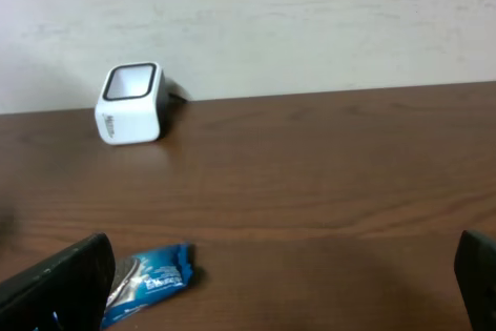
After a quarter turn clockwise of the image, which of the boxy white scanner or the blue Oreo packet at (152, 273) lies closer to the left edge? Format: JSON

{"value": "the blue Oreo packet"}

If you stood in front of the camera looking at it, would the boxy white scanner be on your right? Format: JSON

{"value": "yes"}

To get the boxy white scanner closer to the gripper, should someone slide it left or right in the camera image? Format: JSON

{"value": "right"}

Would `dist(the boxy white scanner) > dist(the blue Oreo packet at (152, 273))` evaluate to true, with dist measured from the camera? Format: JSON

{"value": "yes"}

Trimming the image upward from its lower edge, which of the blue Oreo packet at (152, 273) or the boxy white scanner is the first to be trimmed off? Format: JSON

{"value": "the blue Oreo packet"}

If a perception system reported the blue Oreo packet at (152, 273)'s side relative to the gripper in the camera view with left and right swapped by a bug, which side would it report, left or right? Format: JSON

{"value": "right"}

